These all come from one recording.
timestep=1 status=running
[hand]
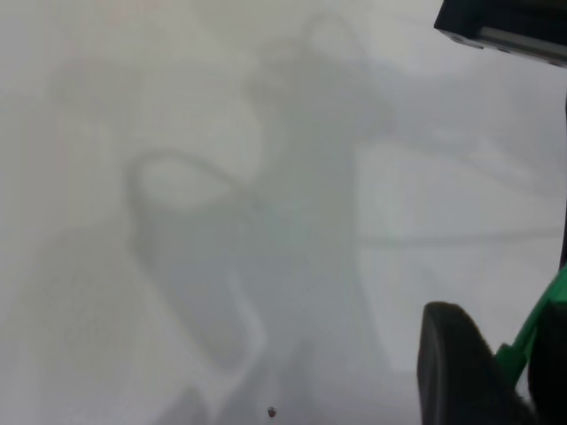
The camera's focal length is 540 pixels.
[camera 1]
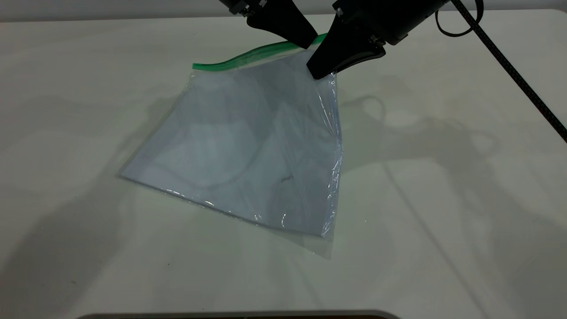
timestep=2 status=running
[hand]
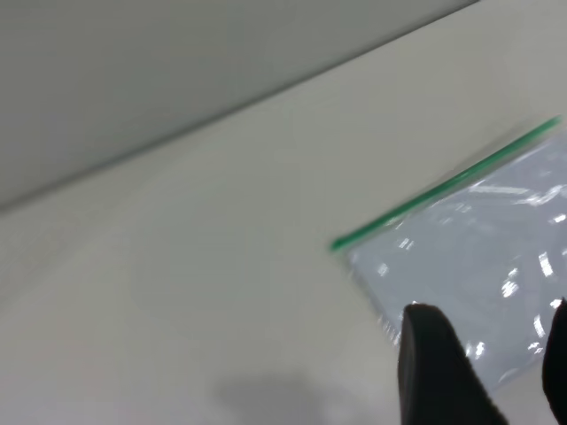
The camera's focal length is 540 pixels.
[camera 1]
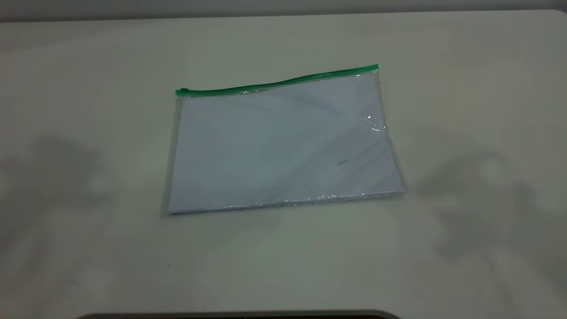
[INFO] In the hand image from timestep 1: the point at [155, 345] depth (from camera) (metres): 0.25
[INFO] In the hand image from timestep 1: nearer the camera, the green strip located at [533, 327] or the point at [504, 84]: green strip located at [533, 327]
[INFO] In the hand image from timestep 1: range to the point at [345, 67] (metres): 0.36
